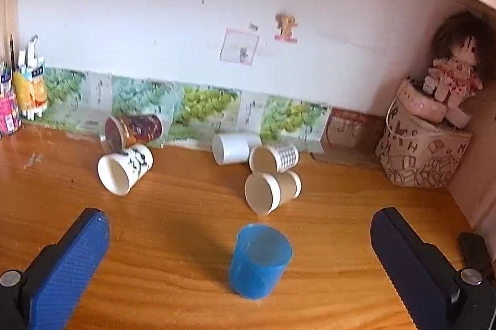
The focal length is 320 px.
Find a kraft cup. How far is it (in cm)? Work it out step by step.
Position in the image: (121, 172)
Edges: (111, 153), (139, 179)
Size in the image = √((139 − 111)² + (179 − 153)²) = 38 px
True size ≈ 6.4 cm
Depth = focal length × true size / size in the image = 320 × 6.4 / 38 = 53.9 cm
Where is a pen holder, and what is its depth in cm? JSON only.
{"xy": [4, 103], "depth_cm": 54.8}
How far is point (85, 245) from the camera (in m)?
0.091
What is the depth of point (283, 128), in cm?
76.2
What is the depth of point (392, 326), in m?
0.356
